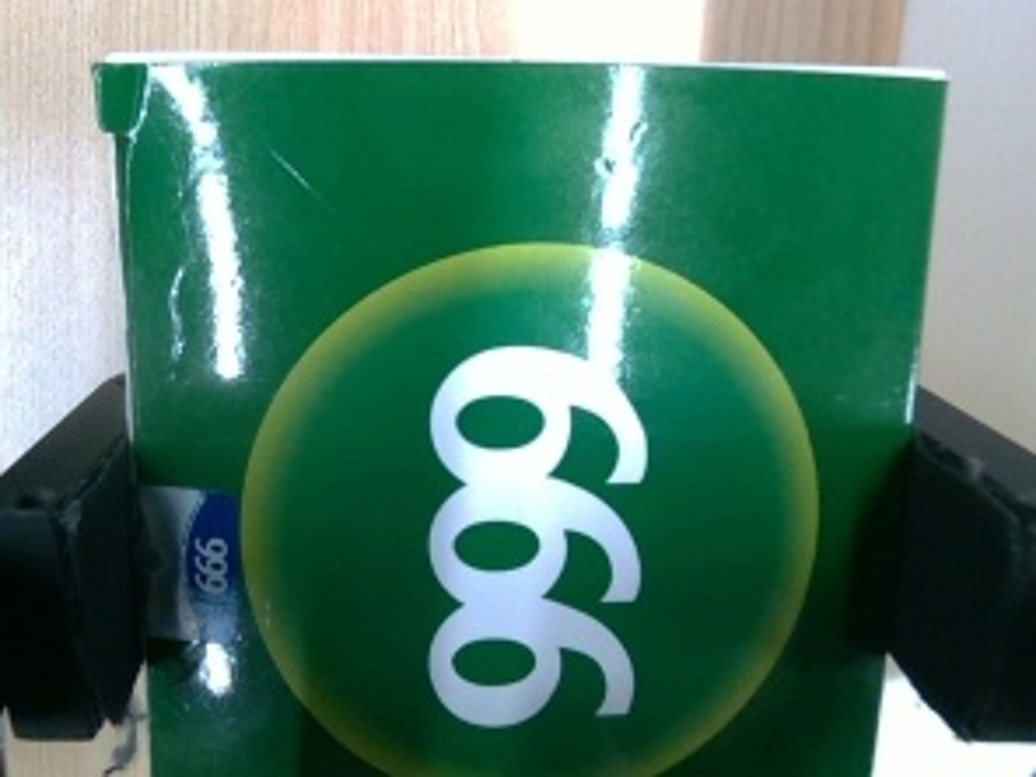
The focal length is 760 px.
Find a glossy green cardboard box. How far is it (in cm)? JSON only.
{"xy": [523, 285], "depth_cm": 7.1}
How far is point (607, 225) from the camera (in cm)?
7.0
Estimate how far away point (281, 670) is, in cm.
7.8
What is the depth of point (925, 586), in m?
0.075
